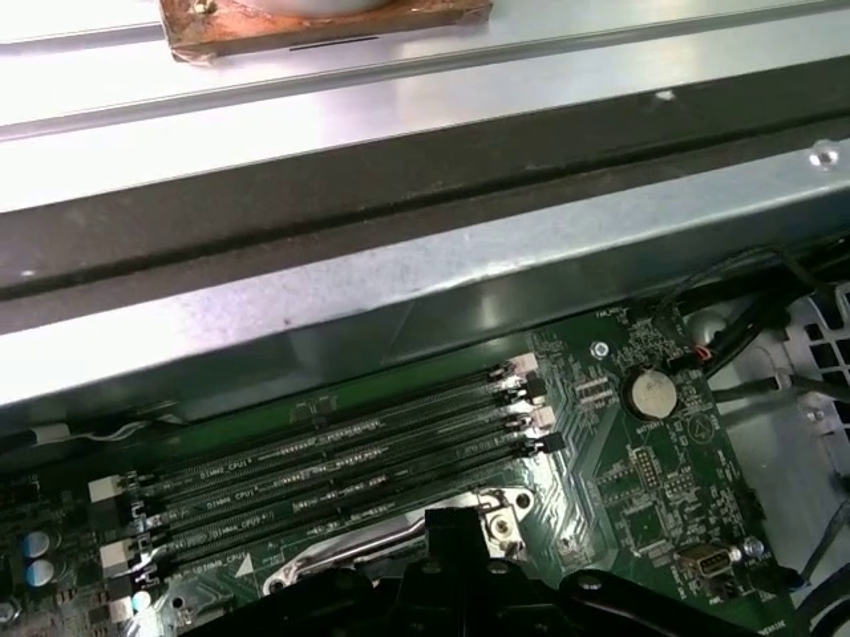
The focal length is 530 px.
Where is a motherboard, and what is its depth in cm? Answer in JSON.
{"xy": [574, 427], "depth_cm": 21.2}
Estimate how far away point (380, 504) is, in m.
0.19
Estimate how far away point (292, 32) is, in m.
0.24
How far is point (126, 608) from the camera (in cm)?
17.2
